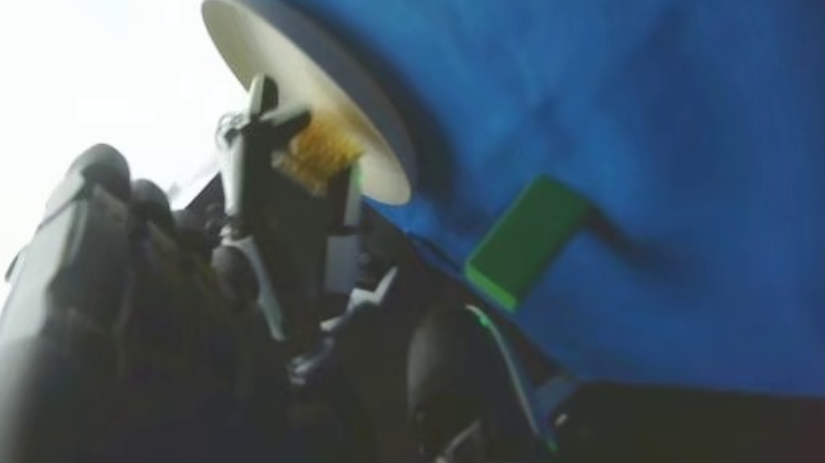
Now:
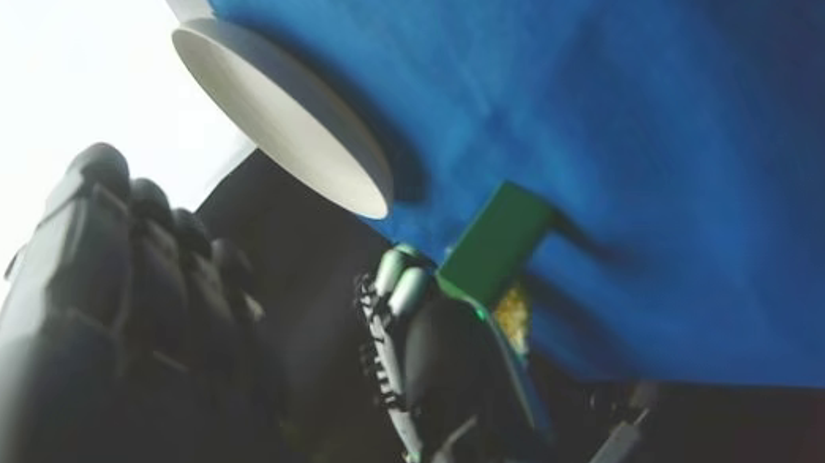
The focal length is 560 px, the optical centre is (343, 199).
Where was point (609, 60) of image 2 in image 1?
[684, 52]
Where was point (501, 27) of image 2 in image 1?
[570, 11]
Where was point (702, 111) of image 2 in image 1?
[780, 109]
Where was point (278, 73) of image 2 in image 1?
[314, 49]
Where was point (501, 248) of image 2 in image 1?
[535, 242]
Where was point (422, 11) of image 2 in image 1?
out of view
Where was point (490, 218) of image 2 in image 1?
[525, 211]
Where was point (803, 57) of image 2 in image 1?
out of view
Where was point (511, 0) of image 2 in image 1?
out of view
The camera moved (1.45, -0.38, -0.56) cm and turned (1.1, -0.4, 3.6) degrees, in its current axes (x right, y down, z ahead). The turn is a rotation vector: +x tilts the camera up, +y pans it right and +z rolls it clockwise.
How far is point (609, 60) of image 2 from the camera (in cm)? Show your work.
In image 1: (684, 52)
Lens distortion: too large to triangulate
Estimated depth ~ 13.2 cm
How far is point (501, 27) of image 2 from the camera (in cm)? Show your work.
In image 1: (570, 11)
Lens distortion: too large to triangulate
Estimated depth ~ 14.8 cm
